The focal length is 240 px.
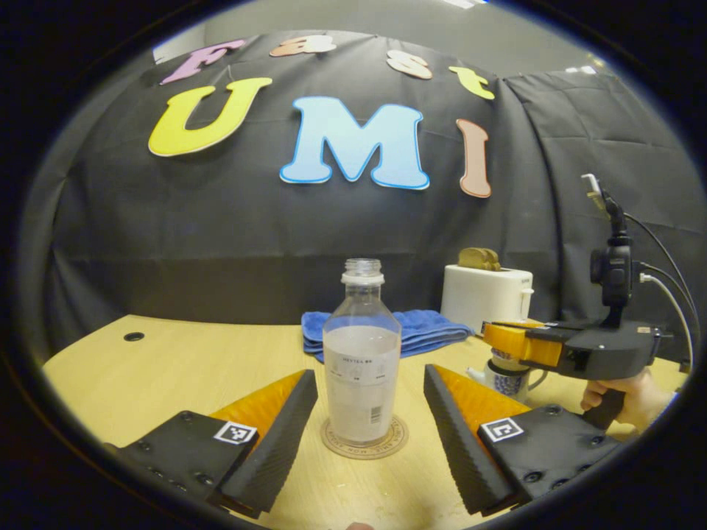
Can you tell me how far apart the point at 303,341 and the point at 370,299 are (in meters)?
0.307

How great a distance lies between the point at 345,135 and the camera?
0.483 m

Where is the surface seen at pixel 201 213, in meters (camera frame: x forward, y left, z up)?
(0.459, 0.358, 0.138)

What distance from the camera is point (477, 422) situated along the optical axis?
0.206 ft

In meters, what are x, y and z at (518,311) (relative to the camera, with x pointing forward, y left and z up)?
(0.380, -0.330, -0.105)

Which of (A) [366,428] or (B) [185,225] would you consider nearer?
(A) [366,428]

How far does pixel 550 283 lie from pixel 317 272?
0.699 m

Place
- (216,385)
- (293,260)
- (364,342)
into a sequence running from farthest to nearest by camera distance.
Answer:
(293,260) > (216,385) > (364,342)

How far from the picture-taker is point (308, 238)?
499 mm

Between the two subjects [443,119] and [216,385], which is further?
[443,119]

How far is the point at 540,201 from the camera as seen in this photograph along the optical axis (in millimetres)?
563

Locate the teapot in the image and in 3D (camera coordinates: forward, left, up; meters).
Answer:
(509, 379), at (0.170, -0.155, -0.130)

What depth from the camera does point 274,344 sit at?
386 mm

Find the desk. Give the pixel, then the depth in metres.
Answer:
[186,368], 0.251 metres

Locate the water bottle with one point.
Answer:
(361, 368)

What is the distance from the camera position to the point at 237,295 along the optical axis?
48.3 centimetres

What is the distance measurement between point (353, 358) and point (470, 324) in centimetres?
40.0

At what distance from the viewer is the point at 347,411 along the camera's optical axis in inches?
5.79

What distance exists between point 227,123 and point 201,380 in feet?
2.083

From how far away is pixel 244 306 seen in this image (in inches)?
19.08
